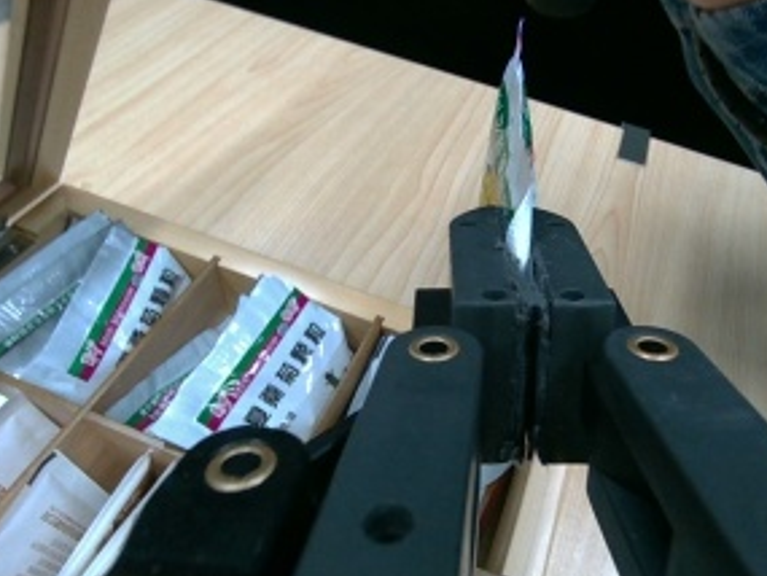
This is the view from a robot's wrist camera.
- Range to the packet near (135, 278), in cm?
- It's about 21.6 cm away.
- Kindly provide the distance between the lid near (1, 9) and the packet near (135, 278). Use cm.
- 9.9 cm or so.
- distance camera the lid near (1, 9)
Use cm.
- Around 14.6 cm.
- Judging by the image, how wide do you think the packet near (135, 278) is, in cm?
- I'd put it at 2.7 cm.
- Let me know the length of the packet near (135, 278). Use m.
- Around 0.064 m long.
